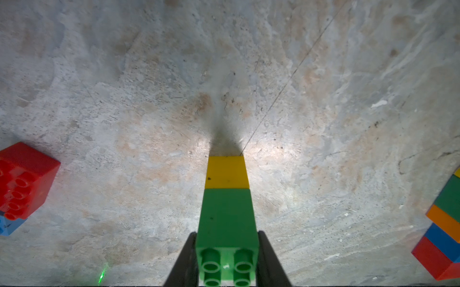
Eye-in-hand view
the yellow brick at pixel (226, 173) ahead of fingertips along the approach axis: 3.7 centimetres.
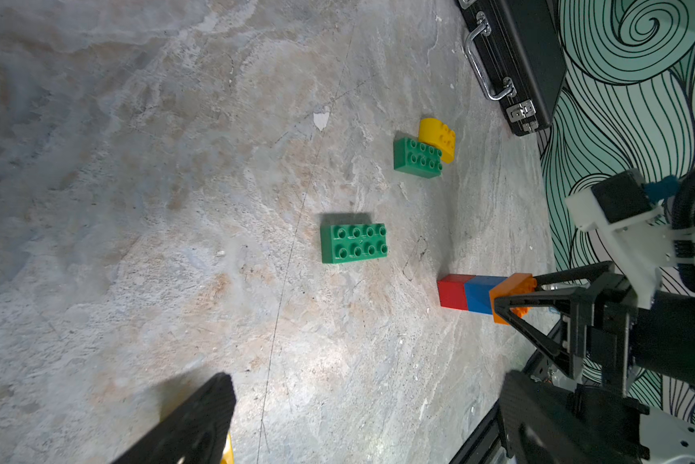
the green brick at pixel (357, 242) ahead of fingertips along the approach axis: 15.8 centimetres.
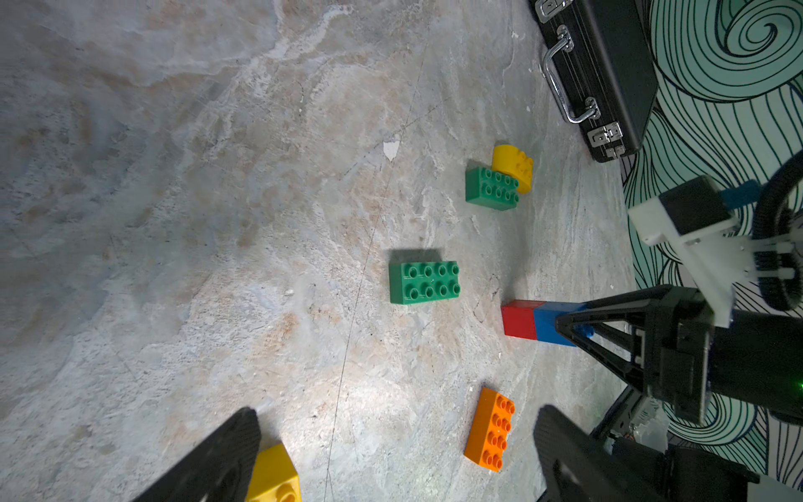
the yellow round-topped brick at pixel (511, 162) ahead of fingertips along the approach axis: 27.2 centimetres.
